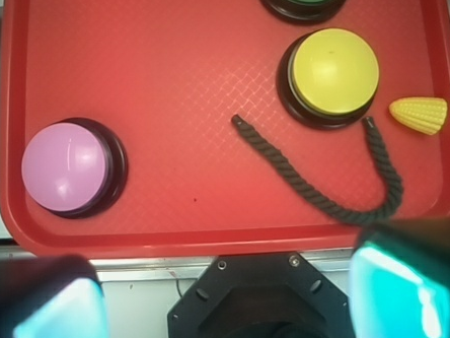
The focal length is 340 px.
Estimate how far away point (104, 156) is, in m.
0.259
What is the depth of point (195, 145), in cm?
30.1
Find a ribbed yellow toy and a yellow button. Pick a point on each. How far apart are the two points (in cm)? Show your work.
Ribbed yellow toy: at (420, 115), depth ≈ 28.1 cm
Yellow button: at (334, 72), depth ≈ 26.9 cm
Gap in the image plane ≈ 8.4 cm
Depth gap = 28.1 - 26.9 = 1.2 cm
Distance = sqrt(gap in the image plane^2 + depth gap^2) = sqrt(8.4^2 + 1.2^2) = 8.5 cm
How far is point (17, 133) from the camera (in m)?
0.287
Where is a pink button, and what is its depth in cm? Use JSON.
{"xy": [69, 166], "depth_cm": 25.3}
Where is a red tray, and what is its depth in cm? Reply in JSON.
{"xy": [148, 28], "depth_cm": 30.7}
